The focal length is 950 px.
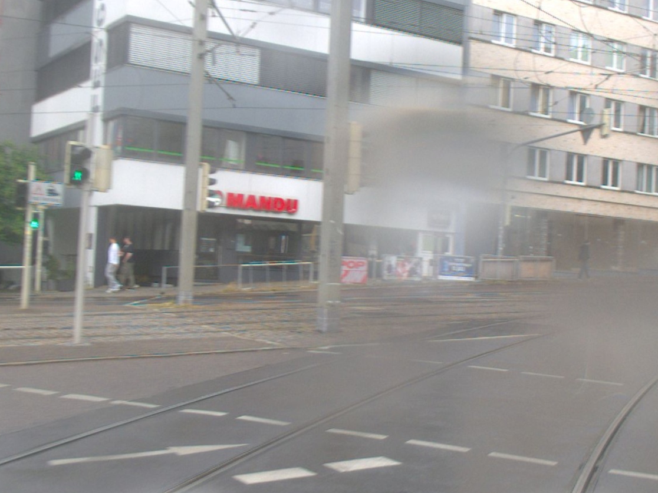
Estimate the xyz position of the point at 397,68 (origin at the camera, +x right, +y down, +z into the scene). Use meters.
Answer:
(2.81, -7.00, 39.05)

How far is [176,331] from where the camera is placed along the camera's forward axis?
16.0m

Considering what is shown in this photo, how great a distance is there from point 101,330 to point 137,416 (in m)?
8.08

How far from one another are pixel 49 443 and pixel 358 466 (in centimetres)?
243

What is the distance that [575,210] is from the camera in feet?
146

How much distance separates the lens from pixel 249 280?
37.2m

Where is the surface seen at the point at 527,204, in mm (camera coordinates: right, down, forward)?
(9004, -1822, 43029)

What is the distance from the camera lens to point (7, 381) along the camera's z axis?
1024 centimetres

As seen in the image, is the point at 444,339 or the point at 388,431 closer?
the point at 388,431

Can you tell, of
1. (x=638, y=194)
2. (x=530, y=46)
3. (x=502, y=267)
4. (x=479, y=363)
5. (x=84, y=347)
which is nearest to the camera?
(x=479, y=363)

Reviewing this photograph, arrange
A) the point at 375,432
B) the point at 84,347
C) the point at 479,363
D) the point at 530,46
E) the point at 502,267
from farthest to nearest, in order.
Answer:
the point at 530,46, the point at 502,267, the point at 84,347, the point at 479,363, the point at 375,432

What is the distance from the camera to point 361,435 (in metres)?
7.69

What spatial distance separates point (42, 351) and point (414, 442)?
693cm

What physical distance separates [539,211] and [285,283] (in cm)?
1593

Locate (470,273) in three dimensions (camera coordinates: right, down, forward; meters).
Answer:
(5.58, 1.01, 37.37)

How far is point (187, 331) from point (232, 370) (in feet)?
16.0

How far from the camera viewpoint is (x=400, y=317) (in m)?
18.8

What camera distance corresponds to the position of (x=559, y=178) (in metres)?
44.0

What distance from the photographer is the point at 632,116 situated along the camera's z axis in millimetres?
46573

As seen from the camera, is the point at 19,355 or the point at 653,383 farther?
the point at 19,355

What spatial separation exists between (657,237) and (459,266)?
60.5 feet

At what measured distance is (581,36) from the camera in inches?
1764
